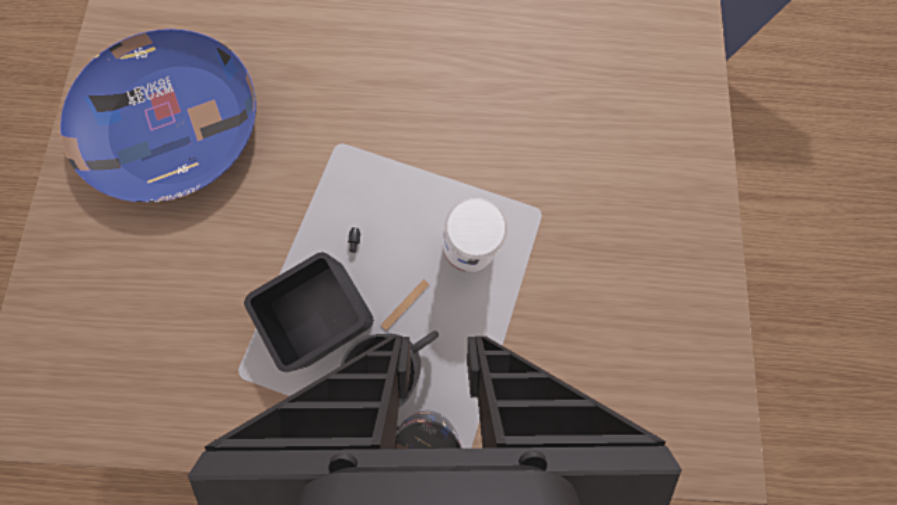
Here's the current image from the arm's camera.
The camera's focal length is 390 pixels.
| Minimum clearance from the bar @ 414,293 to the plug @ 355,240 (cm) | 9 centimeters |
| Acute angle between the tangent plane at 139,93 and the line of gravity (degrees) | 90° |
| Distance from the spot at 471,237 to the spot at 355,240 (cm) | 18 centimeters |
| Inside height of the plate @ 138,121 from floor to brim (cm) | 3 centimeters |
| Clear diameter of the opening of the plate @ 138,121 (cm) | 27 centimeters |
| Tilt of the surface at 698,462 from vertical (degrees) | 90° |
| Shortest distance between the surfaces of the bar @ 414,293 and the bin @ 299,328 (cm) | 1 centimeter |
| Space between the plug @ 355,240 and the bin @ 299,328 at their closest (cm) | 2 centimeters |
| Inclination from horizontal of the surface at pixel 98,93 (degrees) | 35° |
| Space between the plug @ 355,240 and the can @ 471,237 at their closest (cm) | 12 centimeters |
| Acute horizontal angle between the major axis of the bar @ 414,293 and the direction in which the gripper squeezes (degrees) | 47° |
